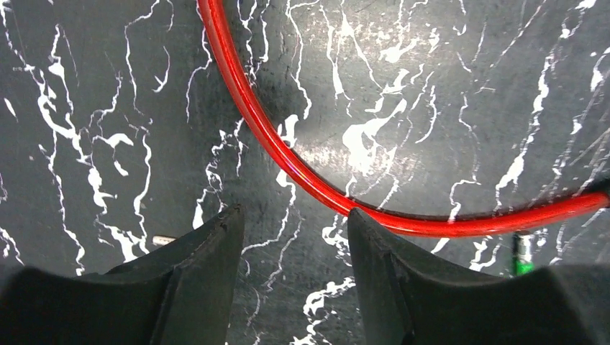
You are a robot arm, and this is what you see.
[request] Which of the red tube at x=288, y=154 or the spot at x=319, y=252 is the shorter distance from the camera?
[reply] The nearer one is the red tube at x=288, y=154.
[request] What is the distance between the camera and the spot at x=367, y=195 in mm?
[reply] 235 mm.
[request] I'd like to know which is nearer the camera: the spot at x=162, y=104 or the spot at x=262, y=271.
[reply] The spot at x=162, y=104 sits closer.
